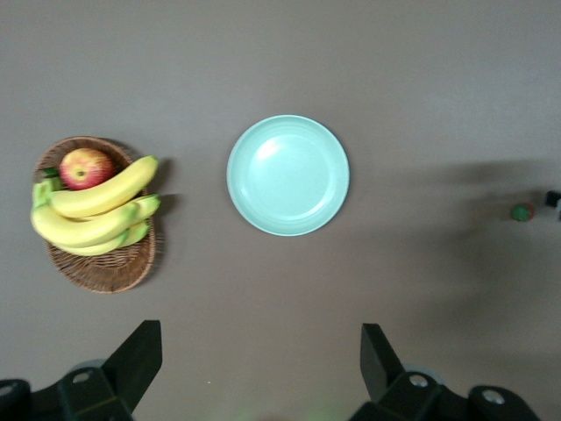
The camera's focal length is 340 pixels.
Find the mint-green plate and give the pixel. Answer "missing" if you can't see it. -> (287,174)
